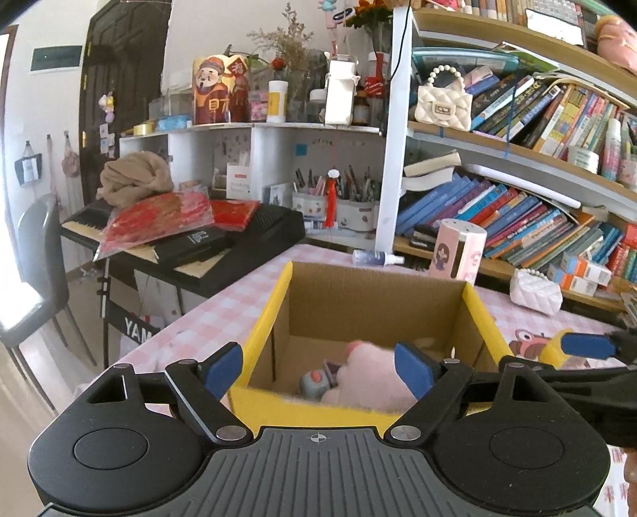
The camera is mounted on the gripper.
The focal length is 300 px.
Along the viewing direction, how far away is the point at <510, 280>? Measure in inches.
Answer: 22.6 in from the camera.
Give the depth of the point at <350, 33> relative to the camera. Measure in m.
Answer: 0.669 m from the camera.
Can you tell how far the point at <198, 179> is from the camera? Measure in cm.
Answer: It's about 110.6 cm away.
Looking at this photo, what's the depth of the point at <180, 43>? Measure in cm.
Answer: I'd say 98.1 cm.
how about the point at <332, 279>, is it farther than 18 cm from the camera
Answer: yes
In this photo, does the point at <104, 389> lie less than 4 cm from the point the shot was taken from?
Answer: no
